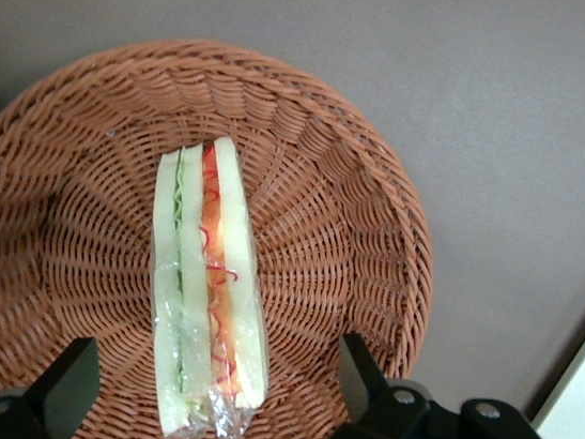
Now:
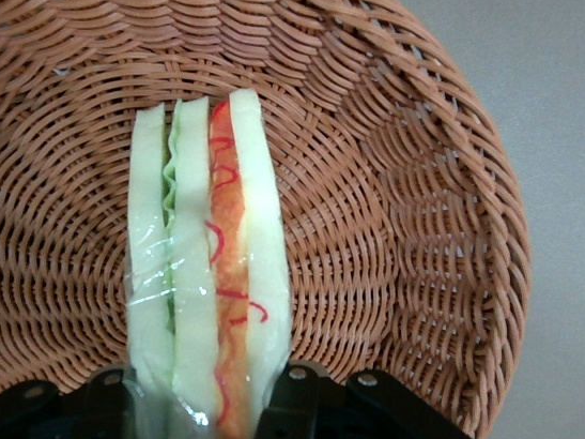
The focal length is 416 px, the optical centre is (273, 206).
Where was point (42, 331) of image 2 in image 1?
[109, 308]
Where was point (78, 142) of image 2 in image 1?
[124, 179]
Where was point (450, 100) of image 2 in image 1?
[364, 137]
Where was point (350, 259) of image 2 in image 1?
[316, 245]
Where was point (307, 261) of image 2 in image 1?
[285, 248]
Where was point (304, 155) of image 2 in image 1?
[277, 175]
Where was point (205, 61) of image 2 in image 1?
[204, 117]
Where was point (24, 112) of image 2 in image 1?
[87, 162]
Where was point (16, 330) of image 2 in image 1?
[92, 308]
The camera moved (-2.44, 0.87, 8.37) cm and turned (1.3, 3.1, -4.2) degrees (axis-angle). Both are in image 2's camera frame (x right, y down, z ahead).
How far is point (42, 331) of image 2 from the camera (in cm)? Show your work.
Same point in image 1: (109, 308)
Lens distortion: small
With the camera's turn undone = (109, 308) rotated by (-1.3, -3.1, 4.2) degrees = (74, 307)
Parallax in x = 74 - 42 = 32 px
Pixels from centre = 74 - 273 = -199 px
Depth = (focal length × move right - pixels from centre × move ahead) / parallax = (416 × (-2.44) - (-199) × 8.37) / 32 = (-1015.04 - (-1665.63)) / 32 = 650.59 / 32 = 20.3 cm
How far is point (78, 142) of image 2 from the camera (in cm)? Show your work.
Same point in image 1: (124, 179)
Lens distortion: small
With the camera's turn undone = (124, 179) rotated by (-1.3, -3.1, 4.2) degrees = (100, 176)
Parallax in y = 176 - 142 = 34 px
Pixels from centre = 176 - 206 = -30 px
Depth = (focal length × move down - pixels from centre × move ahead) / parallax = (416 × 0.87 - (-30) × 8.37) / 34 = (361.92 - (-251.1)) / 34 = 613.02 / 34 = 18.0 cm
